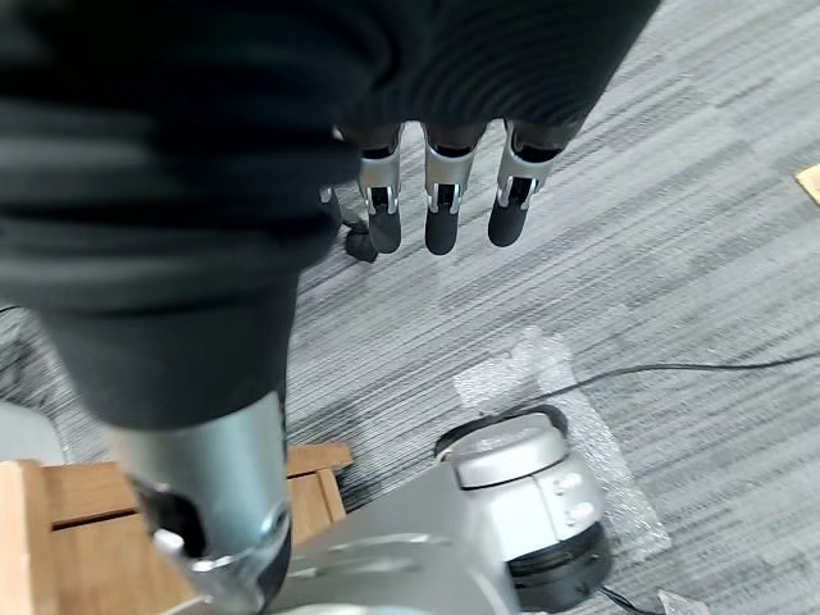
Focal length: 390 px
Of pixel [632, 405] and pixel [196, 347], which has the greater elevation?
pixel [196, 347]

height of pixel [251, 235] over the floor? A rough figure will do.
60cm

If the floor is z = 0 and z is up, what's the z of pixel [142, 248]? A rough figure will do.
61cm

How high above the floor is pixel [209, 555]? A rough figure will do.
58cm

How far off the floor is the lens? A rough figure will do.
64cm

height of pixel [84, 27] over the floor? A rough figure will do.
62cm

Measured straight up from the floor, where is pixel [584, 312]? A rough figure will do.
0cm

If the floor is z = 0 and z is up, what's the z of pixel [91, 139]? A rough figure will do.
62cm

